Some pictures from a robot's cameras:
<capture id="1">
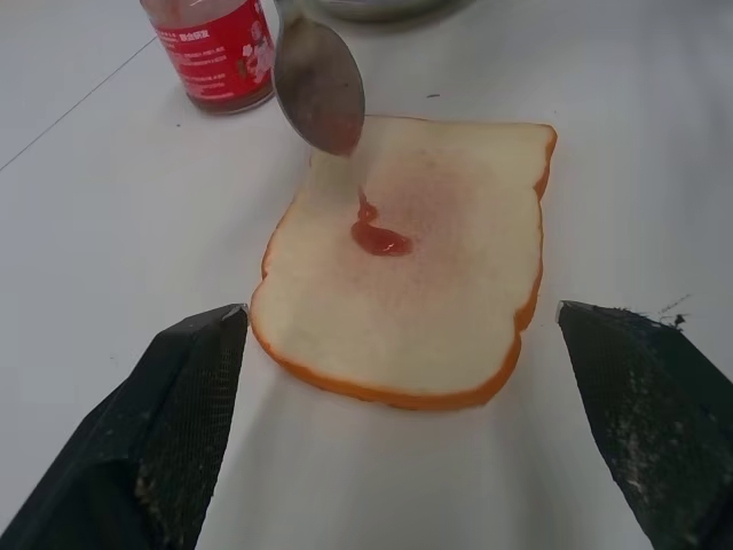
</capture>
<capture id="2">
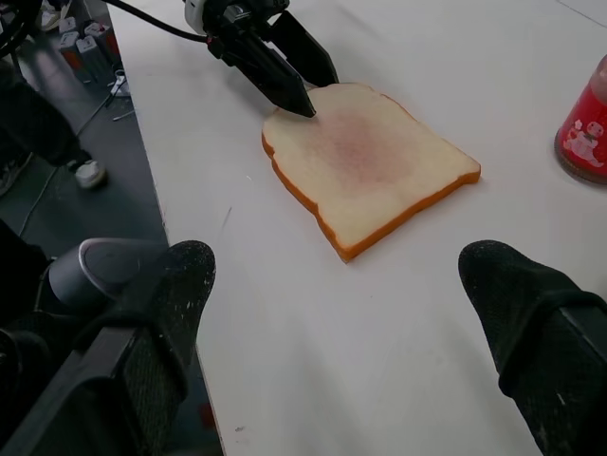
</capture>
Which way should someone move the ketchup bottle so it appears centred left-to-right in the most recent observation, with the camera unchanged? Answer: left
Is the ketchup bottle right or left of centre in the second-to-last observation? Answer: left
